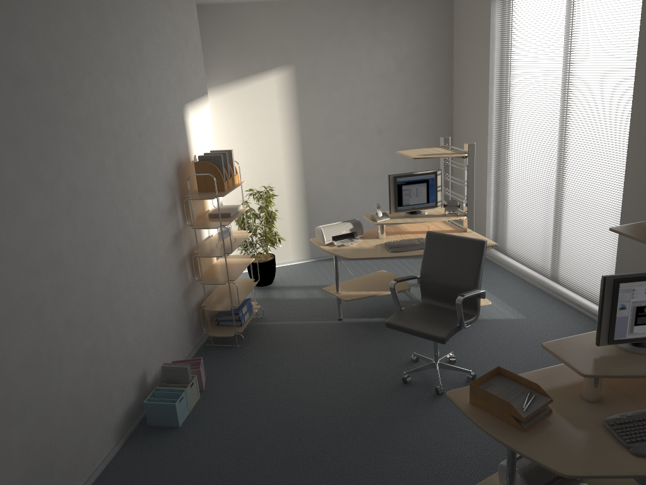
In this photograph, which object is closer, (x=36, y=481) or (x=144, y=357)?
(x=36, y=481)

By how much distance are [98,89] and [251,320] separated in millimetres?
2670

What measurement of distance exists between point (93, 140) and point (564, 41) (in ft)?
13.2

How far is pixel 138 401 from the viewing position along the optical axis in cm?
406

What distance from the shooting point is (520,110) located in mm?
5723

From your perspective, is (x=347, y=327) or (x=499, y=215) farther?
(x=499, y=215)

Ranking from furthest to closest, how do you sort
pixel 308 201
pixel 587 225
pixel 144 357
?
1. pixel 308 201
2. pixel 587 225
3. pixel 144 357

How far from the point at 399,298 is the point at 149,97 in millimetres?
3059

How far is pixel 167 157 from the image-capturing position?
4513mm

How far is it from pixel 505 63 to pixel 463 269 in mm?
2796

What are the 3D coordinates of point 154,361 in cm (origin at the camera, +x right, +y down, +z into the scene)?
(-129, 91, 430)

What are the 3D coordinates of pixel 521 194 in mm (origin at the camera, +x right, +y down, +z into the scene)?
(2098, -510, 5915)

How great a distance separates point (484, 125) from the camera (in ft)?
20.6

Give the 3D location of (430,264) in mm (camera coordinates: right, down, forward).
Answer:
(832, 173, 4327)

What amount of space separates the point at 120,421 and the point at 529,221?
4.33 meters

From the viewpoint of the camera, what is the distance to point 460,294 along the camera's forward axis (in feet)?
12.6

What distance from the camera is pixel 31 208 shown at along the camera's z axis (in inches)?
118

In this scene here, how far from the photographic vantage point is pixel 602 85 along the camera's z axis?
4601 mm

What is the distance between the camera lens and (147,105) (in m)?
4.22

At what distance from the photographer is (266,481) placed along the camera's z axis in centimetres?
338

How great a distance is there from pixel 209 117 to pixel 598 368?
158 inches

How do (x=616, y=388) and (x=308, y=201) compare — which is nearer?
(x=616, y=388)

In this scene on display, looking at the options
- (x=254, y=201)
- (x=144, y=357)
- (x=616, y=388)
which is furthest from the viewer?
(x=254, y=201)
